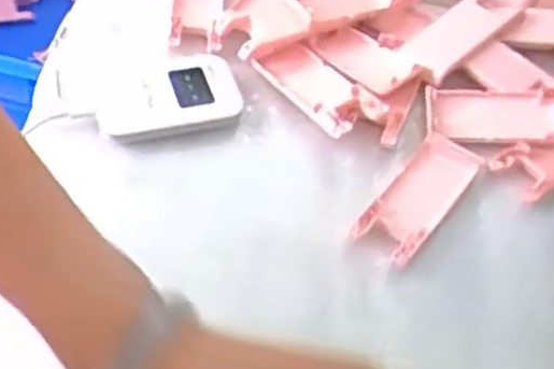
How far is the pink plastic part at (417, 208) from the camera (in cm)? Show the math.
Opposite edges: (478, 155), (391, 262)
True size: about 8.5 cm
Size in the image = sqrt((478 - 391)^2 + (262 - 155)^2) = 138 px
Focal length: about 800 px
Distance = focal length * true size / size in the image = 800 * 8.5 / 138 = 49.3 cm
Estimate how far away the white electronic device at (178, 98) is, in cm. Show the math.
Opposite edges: (95, 118), (241, 93)
True size: about 9.9 cm
Size in the image = sqrt((241 - 95)^2 + (118 - 93)^2) = 148 px
Distance = focal length * true size / size in the image = 800 * 9.9 / 148 = 53.5 cm
